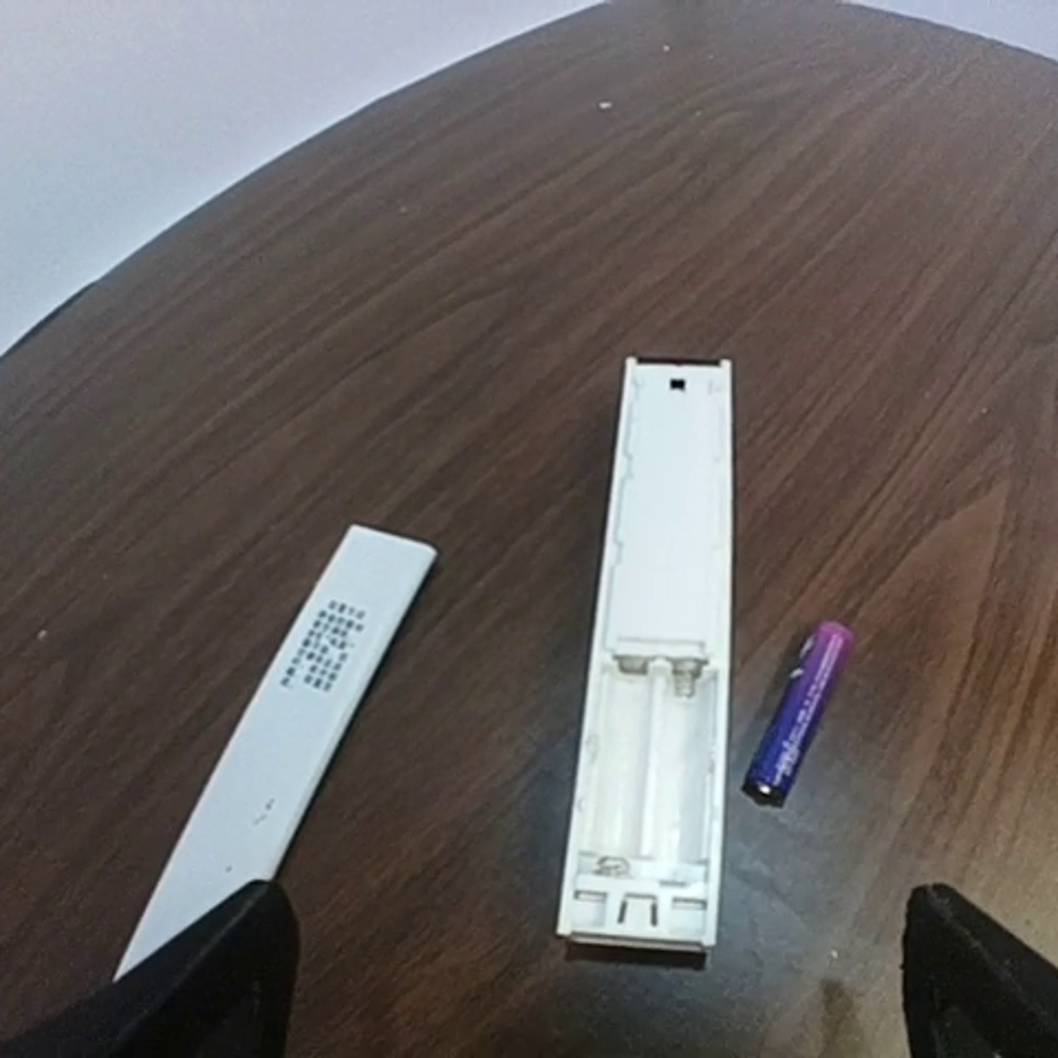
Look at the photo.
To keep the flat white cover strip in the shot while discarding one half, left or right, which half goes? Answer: Right
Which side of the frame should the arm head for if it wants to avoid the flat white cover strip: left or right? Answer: Right
